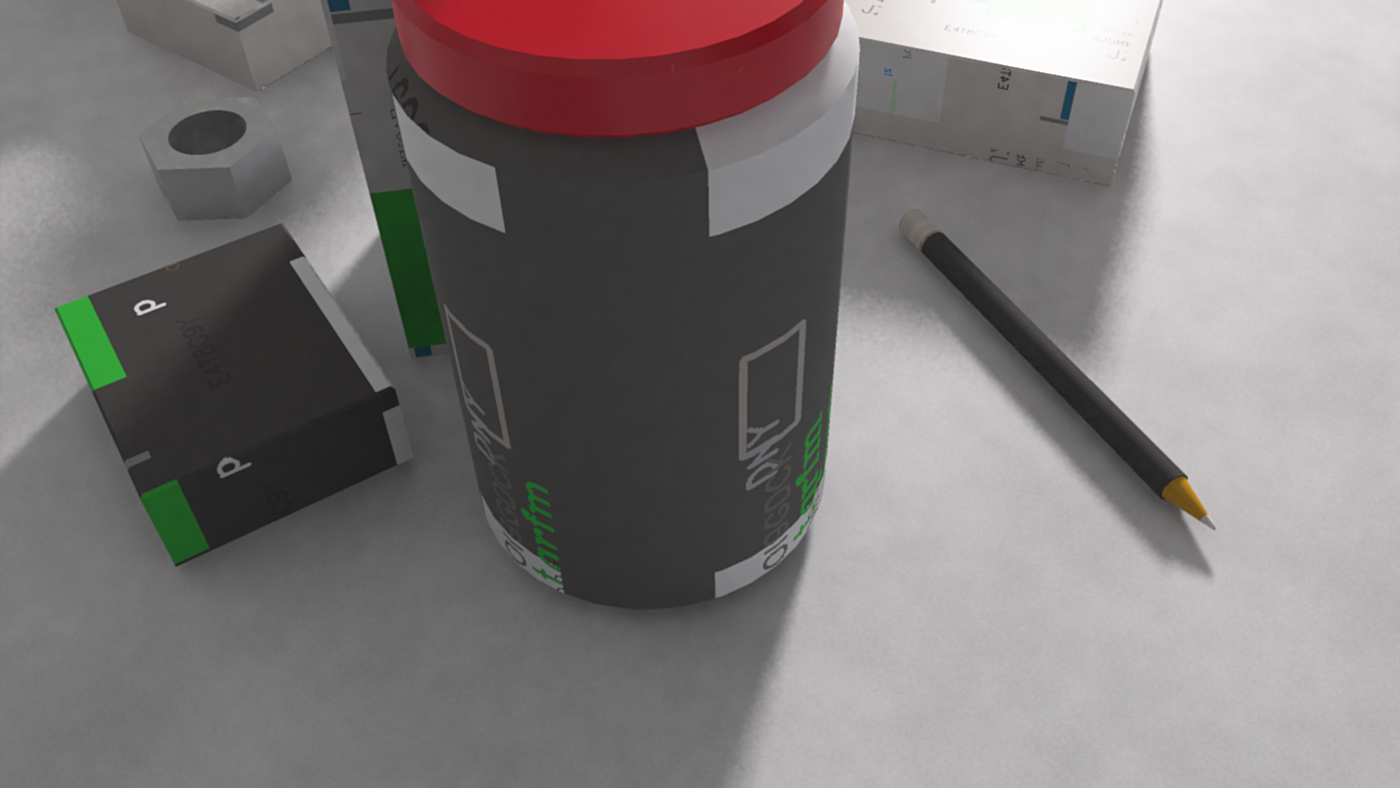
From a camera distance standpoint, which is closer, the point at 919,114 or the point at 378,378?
the point at 378,378

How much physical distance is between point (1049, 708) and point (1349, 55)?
1.009 ft

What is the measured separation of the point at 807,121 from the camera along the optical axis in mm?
226

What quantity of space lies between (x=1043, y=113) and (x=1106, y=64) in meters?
0.024

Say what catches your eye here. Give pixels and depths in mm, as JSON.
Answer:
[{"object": "box", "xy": [234, 390], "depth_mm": 328}, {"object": "nut", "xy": [221, 173], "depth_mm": 407}]

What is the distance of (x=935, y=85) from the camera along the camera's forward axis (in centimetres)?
42.1

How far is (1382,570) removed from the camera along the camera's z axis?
31.8cm

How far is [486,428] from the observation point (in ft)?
0.928

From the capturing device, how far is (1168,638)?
0.306 metres

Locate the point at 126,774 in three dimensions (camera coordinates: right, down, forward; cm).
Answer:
(-12.6, 8.4, 28.7)

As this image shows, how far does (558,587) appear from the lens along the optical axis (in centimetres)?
31.0

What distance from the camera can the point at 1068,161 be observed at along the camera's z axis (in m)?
0.422

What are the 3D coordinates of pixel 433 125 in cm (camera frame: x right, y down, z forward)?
(-4.6, -4.7, 22.6)

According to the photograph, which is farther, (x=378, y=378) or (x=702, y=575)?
(x=378, y=378)

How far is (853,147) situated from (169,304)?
22.2 centimetres

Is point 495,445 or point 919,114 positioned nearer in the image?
point 495,445

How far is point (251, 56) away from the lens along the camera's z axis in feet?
1.509

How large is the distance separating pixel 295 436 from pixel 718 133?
0.154 m
